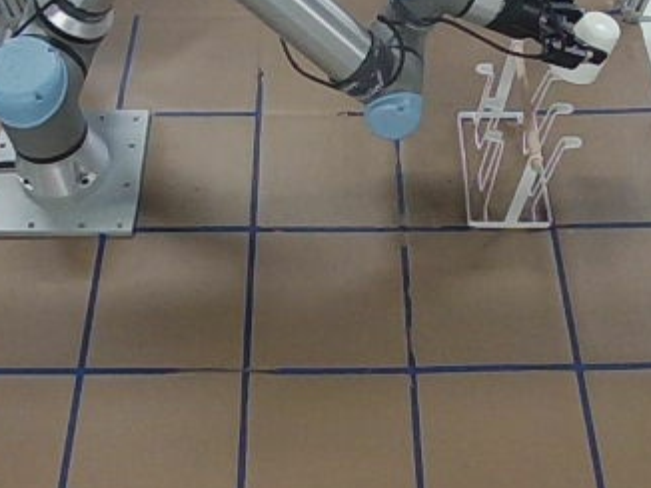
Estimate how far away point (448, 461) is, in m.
0.998
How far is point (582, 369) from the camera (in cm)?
105.7
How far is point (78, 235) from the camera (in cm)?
117.8
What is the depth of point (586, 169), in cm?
122.8
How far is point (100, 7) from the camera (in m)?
1.058
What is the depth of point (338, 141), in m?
1.264
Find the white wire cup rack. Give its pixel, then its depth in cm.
(506, 187), 120.7 cm
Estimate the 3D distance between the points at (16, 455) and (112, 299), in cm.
25.7
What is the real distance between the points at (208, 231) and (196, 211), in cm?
4.4
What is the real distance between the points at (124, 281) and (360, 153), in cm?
44.4
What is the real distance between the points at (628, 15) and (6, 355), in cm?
124.1
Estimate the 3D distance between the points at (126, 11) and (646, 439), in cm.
118.0
